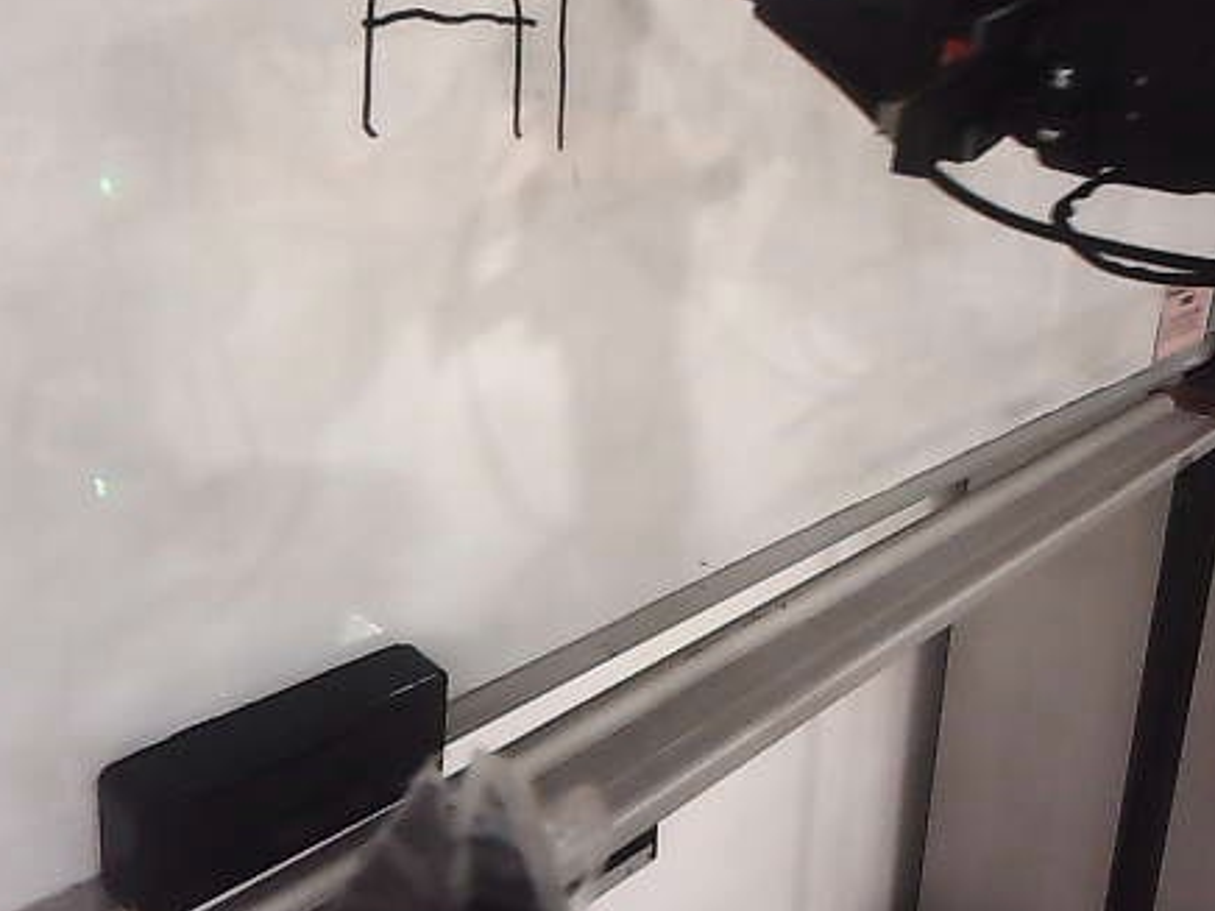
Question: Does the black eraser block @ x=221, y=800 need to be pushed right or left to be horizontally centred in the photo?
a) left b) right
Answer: b

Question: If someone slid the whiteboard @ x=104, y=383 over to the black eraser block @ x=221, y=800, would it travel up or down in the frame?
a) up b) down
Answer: b

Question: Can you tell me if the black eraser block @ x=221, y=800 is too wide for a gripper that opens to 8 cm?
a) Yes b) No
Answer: b

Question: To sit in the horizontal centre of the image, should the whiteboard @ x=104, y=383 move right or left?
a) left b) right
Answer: b

